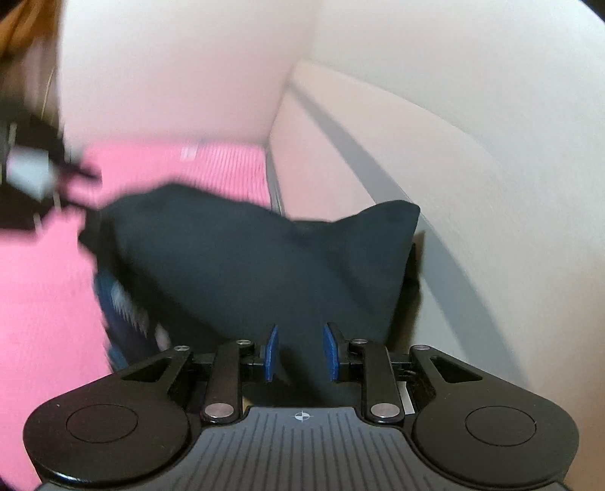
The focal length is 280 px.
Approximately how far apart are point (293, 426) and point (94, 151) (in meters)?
1.469

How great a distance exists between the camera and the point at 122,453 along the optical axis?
0.122 ft

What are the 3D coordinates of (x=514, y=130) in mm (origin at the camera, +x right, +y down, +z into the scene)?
(216, -138, 210)

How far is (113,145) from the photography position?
1055 mm

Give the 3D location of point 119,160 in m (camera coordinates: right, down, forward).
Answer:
(-0.798, -0.441, 0.960)

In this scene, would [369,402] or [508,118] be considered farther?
[508,118]

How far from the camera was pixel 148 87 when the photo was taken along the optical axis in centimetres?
100.4

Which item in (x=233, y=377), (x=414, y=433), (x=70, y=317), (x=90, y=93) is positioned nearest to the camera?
(x=414, y=433)

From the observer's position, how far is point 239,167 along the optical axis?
1085 mm

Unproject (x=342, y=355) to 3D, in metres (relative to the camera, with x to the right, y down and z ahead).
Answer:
(0.013, 0.033, 0.098)

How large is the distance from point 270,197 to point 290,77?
0.641m

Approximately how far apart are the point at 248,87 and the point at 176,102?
0.360 meters

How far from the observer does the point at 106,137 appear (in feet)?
3.622

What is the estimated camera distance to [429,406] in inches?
2.27

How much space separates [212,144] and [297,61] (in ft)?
1.858

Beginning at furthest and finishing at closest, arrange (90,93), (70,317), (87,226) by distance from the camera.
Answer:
(90,93)
(70,317)
(87,226)

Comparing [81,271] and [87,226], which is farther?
[81,271]

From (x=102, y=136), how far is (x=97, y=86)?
281mm

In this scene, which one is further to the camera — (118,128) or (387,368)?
(118,128)

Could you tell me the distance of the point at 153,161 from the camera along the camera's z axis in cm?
99.5

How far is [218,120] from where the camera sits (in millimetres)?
1214

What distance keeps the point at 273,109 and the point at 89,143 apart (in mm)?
985

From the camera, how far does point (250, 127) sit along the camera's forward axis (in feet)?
4.164
